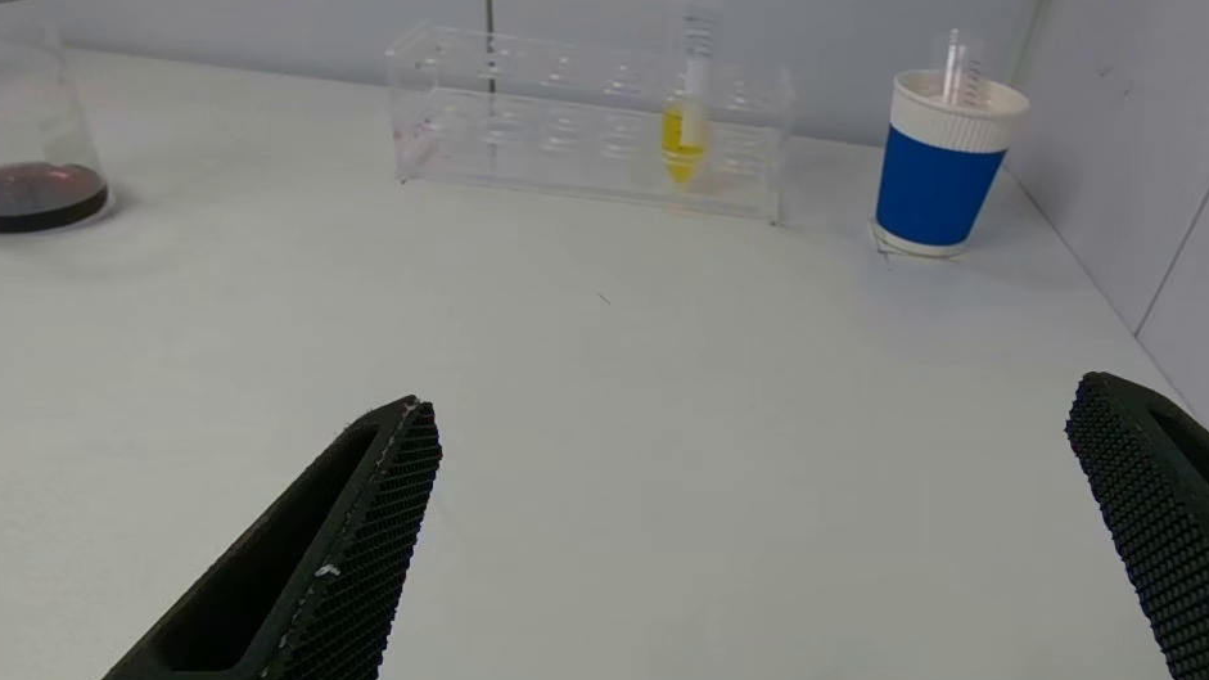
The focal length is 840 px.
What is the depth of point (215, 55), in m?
0.642
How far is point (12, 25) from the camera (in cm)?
36.9
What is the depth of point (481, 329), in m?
0.392
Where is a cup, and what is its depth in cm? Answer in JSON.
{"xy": [947, 139], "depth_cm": 46.0}
